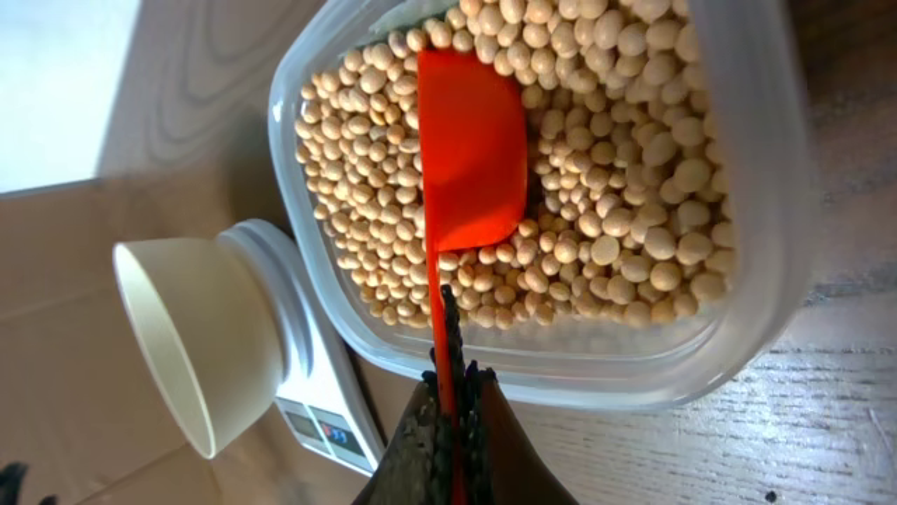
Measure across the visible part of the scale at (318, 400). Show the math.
True span ≈ 21.8 cm
Edges: (248, 221), (346, 465)
Span in the image = sqrt((346 - 248)^2 + (465 - 221)^2) = 263 px
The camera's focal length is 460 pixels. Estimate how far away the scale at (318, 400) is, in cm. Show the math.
Distance = focal length * true span / span in the image = 460 * 21.8 / 263 = 38.1 cm
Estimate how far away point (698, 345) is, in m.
0.088
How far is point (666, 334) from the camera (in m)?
0.096
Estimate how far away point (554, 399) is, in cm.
11.8
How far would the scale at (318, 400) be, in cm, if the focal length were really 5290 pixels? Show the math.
Distance = focal length * true span / span in the image = 5290 * 21.8 / 263 = 438.5 cm
